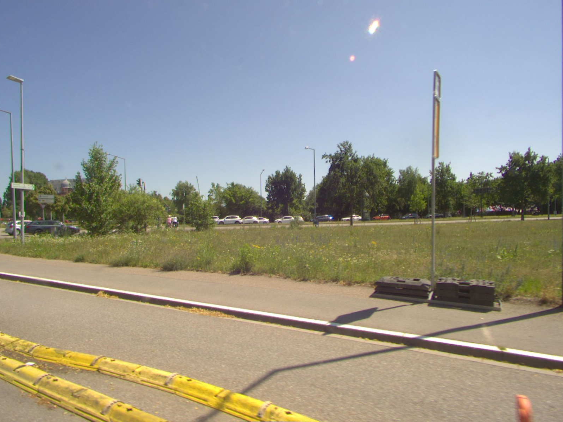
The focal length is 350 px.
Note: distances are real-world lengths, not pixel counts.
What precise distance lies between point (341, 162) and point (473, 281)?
38.8m

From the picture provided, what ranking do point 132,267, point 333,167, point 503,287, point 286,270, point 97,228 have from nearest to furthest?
point 503,287
point 286,270
point 132,267
point 97,228
point 333,167

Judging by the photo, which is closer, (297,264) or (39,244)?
(297,264)

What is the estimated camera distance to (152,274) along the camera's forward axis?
28.7ft

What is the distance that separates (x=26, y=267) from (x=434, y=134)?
38.0 feet

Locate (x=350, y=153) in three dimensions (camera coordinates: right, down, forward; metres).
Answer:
(9.00, -7.21, 45.66)

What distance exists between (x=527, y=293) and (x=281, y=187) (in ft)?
203

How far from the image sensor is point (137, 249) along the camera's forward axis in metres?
10.4

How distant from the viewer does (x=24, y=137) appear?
16.9 meters

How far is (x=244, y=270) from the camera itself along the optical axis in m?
8.40

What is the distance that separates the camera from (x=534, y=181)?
51.6 metres

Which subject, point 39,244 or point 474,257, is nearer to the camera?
point 474,257

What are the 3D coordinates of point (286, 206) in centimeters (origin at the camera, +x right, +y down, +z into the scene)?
(92, -93, 7197)

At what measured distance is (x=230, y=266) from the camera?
29.2ft

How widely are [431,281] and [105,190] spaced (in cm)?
2202

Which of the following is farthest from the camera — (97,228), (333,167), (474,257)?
(333,167)

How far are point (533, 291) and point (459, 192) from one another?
82.9m

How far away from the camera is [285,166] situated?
6811 cm

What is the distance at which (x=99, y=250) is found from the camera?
12064mm

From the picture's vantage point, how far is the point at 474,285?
5.29 meters

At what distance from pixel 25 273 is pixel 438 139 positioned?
10633mm

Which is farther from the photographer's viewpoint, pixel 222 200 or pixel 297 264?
pixel 222 200

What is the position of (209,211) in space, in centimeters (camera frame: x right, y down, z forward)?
(-651, 3, 3109)
